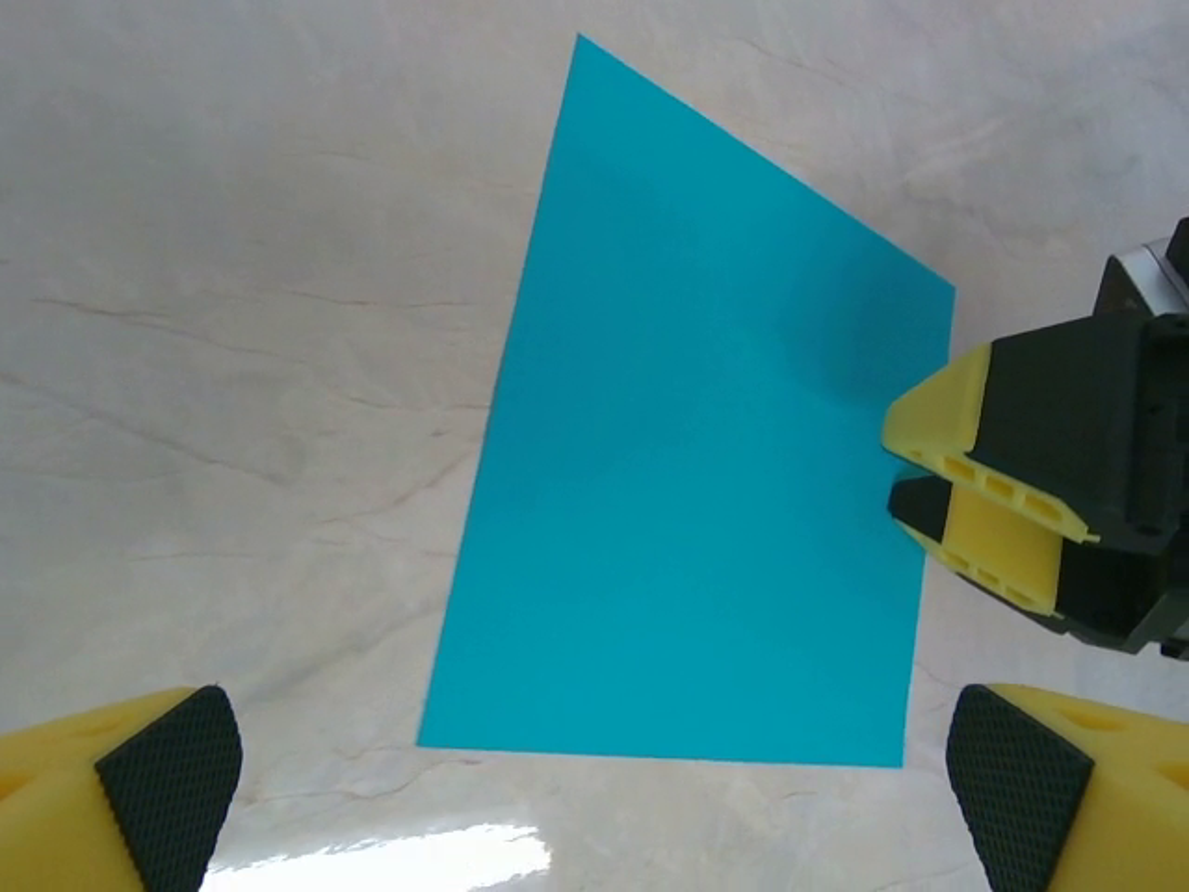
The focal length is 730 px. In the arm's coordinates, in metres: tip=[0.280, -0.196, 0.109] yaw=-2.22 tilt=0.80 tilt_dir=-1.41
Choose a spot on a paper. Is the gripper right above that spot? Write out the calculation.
Paper: pixel (688, 577)
Going straight down, the gripper lands at: (358, 633)
Offset right in the picture ≈ 0.099 m
Offset up in the picture ≈ 0.007 m
Picture right, in the arm's axes = (cos(yaw), sin(yaw)) = (cos(-2.22), sin(-2.22)) = (-0.605, -0.797)
Picture up, in the arm's axes = (-sin(yaw), cos(yaw)) = (0.797, -0.605)
Move = offset right × picture right + offset up × picture up = 0.099 × (-0.605, -0.797) + 0.007 × (0.797, -0.605) = (-0.054, -0.083) m
New position = tip + move = (0.280, -0.196) + (-0.054, -0.083) = (0.226, -0.279) m
Length of the move = √((-0.054)² + (-0.083)²) = 0.099 m
Lined up (within 0.02 m)? 0.099 ≥ 0.02, so no
